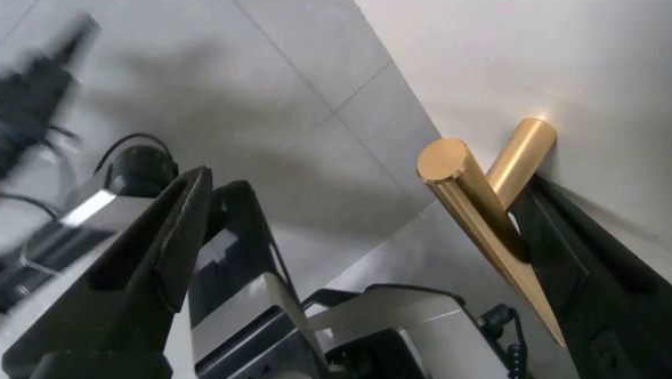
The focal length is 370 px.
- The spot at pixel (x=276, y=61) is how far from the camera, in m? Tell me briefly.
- The spot at pixel (x=276, y=61) sits 0.555 meters from the camera.
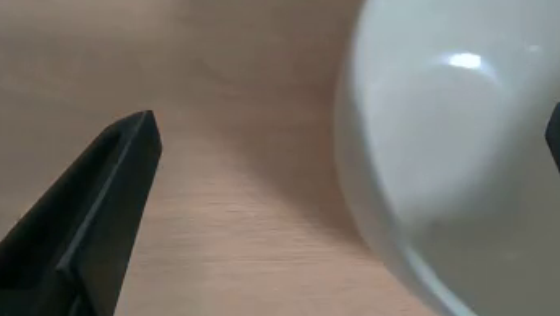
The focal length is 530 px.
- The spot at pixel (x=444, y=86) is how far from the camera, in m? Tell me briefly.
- The spot at pixel (x=444, y=86) sits 0.189 meters from the camera.
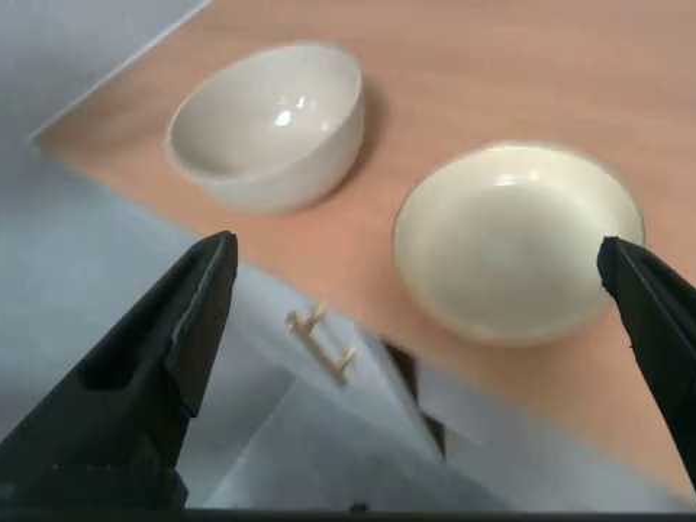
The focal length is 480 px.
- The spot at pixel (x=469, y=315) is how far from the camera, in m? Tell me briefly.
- The spot at pixel (x=469, y=315) sits 0.260 meters from the camera.
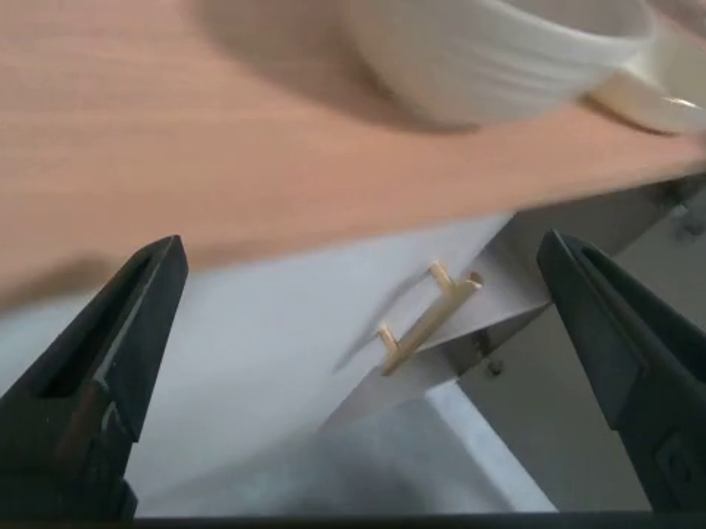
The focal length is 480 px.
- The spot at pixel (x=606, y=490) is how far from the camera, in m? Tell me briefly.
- The spot at pixel (x=606, y=490) sits 0.769 meters from the camera.
